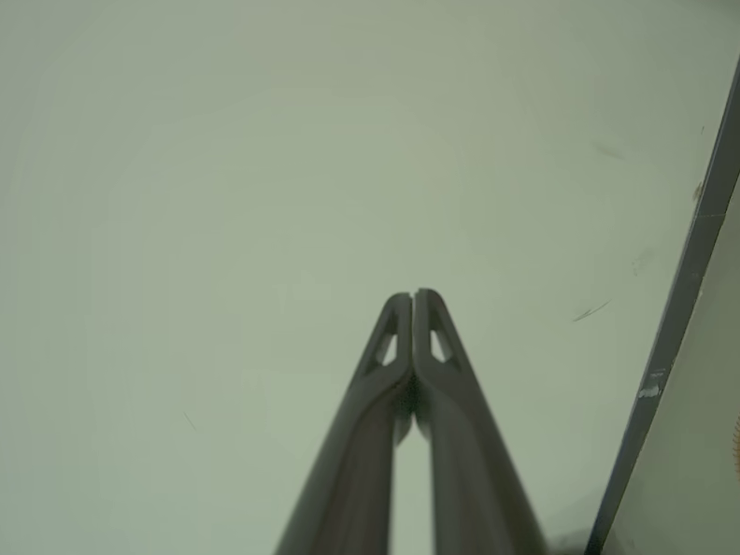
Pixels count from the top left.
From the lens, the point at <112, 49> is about 17.2 in away.
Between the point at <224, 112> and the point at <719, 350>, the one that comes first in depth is the point at <224, 112>.
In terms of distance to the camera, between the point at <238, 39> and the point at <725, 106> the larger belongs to the point at <725, 106>.
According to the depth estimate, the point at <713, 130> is 22.0 in from the camera.
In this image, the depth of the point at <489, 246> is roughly 23.9 in.
